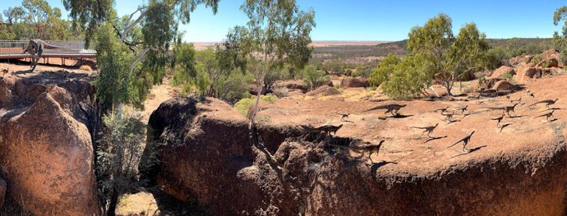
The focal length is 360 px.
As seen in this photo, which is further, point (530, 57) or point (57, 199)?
point (530, 57)

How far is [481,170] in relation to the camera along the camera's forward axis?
27.0 ft

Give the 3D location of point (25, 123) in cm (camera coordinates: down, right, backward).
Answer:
(46, -765, -1070)

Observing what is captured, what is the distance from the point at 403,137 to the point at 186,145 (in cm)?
795

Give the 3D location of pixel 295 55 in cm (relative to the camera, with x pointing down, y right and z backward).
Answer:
(-187, 42, -1284)

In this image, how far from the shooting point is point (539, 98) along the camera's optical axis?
1591 centimetres

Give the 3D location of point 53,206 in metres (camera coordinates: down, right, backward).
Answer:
(3.01, -7.03, -10.99)

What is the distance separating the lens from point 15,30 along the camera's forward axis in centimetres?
5022

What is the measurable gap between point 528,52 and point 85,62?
2571 inches

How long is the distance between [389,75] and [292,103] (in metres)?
14.7

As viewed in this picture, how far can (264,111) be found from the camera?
52.0 feet

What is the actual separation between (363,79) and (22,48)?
34428mm

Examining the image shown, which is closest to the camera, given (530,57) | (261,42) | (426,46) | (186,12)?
(261,42)

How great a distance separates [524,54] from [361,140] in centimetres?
6185

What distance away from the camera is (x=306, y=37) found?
1287cm

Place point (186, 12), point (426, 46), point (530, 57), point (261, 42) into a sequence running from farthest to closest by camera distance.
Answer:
point (530, 57) > point (426, 46) > point (186, 12) > point (261, 42)

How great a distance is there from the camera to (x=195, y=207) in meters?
13.3

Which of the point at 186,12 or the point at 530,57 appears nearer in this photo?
the point at 186,12

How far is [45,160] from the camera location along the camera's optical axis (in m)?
10.8

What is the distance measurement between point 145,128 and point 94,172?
3004 millimetres

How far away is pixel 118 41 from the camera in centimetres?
1642

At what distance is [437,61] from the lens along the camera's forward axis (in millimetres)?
23719
